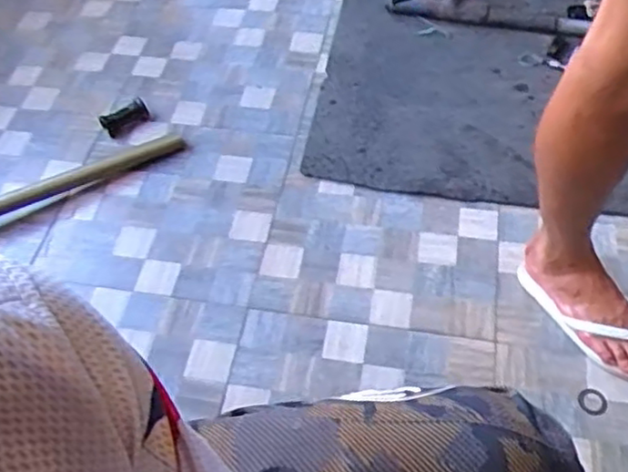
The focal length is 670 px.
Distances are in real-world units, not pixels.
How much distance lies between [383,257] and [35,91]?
825 millimetres

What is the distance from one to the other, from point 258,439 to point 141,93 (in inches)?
41.96

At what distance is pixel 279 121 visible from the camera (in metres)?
1.34

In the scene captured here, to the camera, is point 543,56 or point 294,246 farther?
point 543,56

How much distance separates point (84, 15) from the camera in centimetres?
153.1

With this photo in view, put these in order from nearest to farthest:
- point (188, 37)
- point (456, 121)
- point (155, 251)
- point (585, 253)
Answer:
point (585, 253) < point (155, 251) < point (456, 121) < point (188, 37)

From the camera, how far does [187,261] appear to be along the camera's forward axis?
3.737 ft

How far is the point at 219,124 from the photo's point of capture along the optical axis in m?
1.34

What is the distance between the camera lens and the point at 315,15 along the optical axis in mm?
1532

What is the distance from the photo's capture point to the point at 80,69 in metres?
1.45

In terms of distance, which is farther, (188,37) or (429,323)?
(188,37)

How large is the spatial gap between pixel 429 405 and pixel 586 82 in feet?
1.41

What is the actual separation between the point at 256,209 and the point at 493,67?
60.6cm

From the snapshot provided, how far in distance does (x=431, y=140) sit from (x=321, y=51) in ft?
1.13

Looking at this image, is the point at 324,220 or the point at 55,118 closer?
the point at 324,220

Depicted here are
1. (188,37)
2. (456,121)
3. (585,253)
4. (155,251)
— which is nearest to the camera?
(585,253)

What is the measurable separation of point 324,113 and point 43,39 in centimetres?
66.9

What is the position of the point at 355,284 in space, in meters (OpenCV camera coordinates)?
(0.069, 0.081, 1.118)

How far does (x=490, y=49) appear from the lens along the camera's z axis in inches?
56.75

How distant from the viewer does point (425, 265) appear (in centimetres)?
113.6

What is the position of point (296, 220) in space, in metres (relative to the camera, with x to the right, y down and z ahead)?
(-0.032, -0.028, 1.192)

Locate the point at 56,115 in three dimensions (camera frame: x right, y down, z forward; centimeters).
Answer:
(-51.8, -24.3, 134.7)

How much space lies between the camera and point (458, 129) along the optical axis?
1.32 metres
